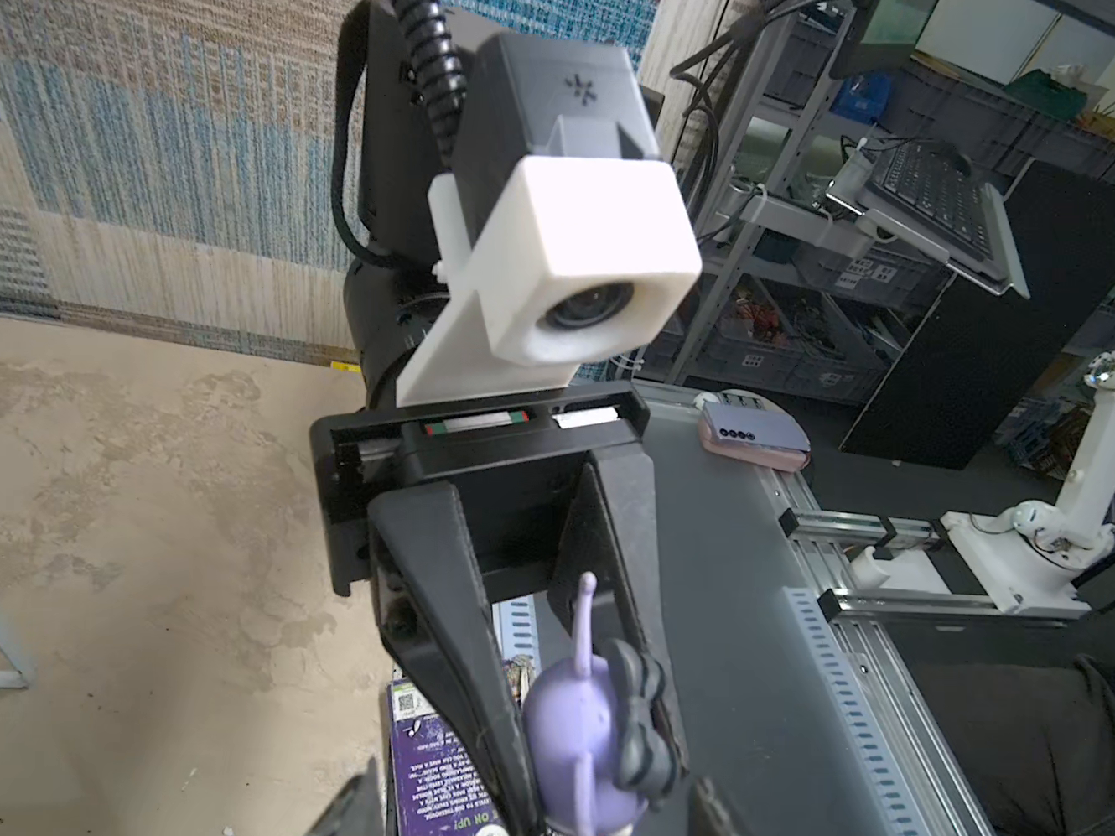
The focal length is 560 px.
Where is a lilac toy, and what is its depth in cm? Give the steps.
Location: (594, 812)
Endpoints: (525, 726), (615, 706)
Size in the image = sqrt((615 - 525)^2 + (726 - 706)^2) = 92 px
Actual size ≈ 2.0 cm
Distance = focal length * actual size / size in the image = 560 * 2.0 / 92 = 12.2 cm
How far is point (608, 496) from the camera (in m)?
0.155
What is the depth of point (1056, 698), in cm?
73.2
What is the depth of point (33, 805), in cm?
38.4
